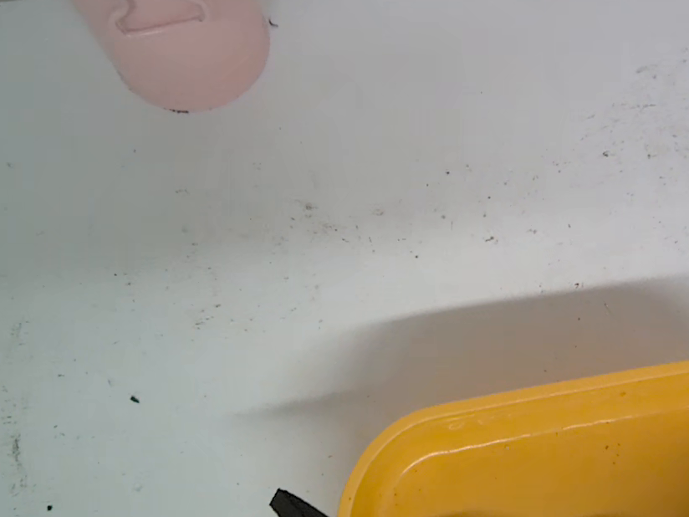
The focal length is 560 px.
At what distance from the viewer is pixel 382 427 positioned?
305mm

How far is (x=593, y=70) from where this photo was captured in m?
0.368

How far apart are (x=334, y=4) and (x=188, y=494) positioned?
29.6cm

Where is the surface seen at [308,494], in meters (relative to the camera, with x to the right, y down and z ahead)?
(-0.017, 0.116, 0.299)

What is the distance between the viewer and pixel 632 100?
1.171 feet

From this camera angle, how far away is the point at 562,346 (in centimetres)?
30.8

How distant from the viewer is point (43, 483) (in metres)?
0.317

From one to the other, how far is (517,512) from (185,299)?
212mm

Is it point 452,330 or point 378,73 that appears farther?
point 378,73

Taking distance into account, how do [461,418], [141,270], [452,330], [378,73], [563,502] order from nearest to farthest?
[461,418], [563,502], [452,330], [141,270], [378,73]

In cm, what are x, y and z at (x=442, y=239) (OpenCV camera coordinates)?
(6.1, -1.0, 33.7)

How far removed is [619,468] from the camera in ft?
0.916

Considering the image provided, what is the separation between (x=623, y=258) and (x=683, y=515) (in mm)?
144

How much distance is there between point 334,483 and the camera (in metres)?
0.299

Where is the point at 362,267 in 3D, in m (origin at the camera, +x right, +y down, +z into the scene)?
(0.013, 0.006, 0.337)

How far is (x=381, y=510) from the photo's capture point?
0.287 meters

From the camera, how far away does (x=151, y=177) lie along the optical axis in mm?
367

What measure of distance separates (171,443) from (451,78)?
0.863ft

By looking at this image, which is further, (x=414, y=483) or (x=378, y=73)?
(x=378, y=73)

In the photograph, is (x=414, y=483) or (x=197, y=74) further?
(x=197, y=74)

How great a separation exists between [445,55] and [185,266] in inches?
8.07

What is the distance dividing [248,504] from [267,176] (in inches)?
6.86

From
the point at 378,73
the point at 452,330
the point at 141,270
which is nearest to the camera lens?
the point at 452,330
